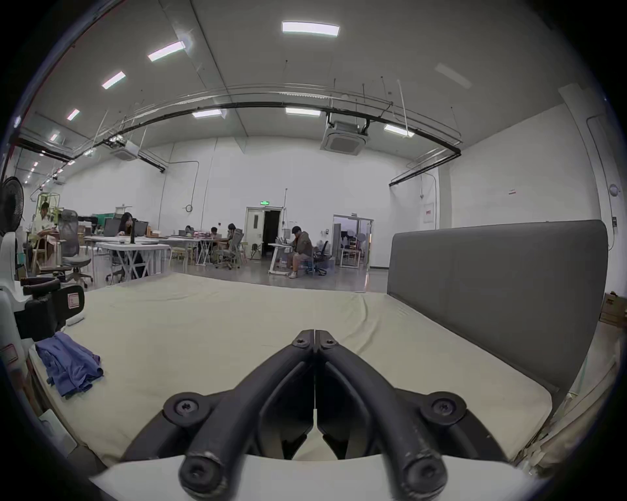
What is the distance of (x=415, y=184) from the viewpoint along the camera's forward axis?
7.398m

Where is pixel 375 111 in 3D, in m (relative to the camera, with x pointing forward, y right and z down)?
(4.347, 1.844, -4.178)

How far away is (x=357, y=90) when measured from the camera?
148.08 inches

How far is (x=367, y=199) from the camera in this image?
7318 millimetres

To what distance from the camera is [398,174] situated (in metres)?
7.320

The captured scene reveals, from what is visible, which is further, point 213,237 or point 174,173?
point 174,173

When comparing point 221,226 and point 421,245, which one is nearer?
point 421,245

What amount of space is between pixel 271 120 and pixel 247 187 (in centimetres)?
277.5

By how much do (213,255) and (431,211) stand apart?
8.387 meters

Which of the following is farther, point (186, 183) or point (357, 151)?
point (186, 183)

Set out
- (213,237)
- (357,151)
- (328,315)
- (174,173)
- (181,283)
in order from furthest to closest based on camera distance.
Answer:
1. (174,173)
2. (213,237)
3. (357,151)
4. (181,283)
5. (328,315)

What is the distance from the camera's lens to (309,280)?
4.333 meters

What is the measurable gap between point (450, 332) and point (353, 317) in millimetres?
499

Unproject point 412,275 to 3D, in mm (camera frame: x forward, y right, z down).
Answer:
(1092, 647, 159)

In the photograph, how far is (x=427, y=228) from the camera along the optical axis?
7.042 meters

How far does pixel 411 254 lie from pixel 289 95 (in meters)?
5.712

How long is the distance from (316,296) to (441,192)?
774.3cm

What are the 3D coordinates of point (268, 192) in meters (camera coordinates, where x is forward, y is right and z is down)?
(6.950, -1.779, -2.291)

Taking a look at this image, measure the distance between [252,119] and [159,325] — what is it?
7.403 m

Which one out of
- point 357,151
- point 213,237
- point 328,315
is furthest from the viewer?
point 213,237

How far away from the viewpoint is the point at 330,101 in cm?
419.9

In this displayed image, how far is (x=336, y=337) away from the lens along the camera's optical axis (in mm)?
679

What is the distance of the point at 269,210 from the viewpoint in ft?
22.933
